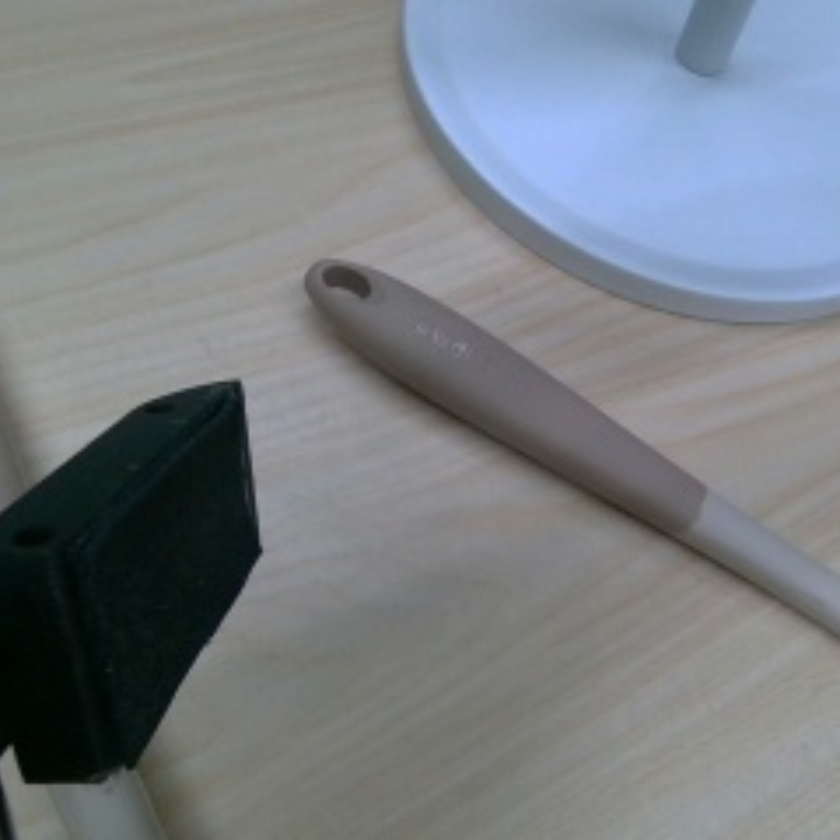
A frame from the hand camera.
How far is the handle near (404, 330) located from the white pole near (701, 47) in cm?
around 15.3 centimetres

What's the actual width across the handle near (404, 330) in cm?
around 2.1 centimetres

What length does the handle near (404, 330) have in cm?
around 11.7 centimetres

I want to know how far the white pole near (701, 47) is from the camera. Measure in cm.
around 25.7 centimetres

